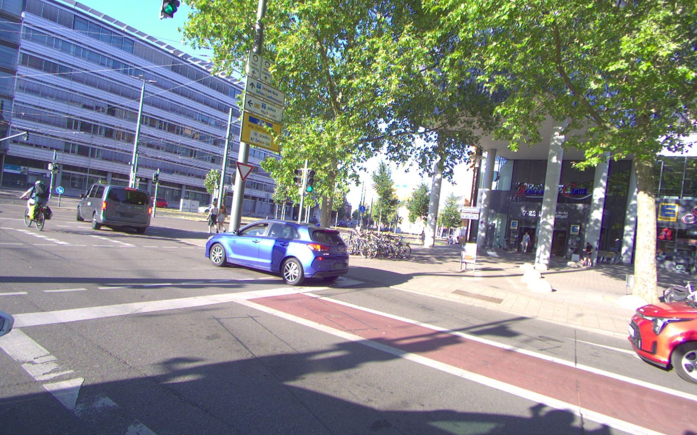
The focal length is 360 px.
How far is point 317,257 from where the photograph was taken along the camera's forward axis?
822cm

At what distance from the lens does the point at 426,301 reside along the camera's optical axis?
28.2 ft

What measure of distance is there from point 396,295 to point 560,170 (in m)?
19.2

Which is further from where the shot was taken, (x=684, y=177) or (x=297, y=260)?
(x=684, y=177)

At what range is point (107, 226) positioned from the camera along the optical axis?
14.7m

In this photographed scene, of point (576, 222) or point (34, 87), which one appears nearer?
point (576, 222)

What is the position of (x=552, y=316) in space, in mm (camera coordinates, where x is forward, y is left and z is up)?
(8383, -4741, -2009)

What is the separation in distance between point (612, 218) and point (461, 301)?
3249 centimetres

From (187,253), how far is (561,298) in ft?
38.7

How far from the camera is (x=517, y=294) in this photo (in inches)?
408

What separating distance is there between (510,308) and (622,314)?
10.2 ft

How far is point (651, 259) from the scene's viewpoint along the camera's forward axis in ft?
36.5

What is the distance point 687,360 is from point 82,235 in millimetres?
16167

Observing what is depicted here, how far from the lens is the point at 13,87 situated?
4561 cm

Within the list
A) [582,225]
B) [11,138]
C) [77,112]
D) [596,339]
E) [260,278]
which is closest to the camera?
[596,339]

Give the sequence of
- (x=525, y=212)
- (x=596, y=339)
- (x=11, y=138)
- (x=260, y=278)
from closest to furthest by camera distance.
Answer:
(x=596, y=339) → (x=260, y=278) → (x=525, y=212) → (x=11, y=138)

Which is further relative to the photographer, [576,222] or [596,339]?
[576,222]

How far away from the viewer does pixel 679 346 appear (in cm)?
510

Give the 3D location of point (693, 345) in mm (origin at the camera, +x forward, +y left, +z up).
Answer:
(5041, -4835, -1601)

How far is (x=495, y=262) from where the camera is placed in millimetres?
23304

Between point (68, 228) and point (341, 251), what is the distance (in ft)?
40.1

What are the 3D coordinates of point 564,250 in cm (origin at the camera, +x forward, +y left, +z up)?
(3685, -2204, -234)

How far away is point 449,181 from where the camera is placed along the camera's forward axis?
19.9 m
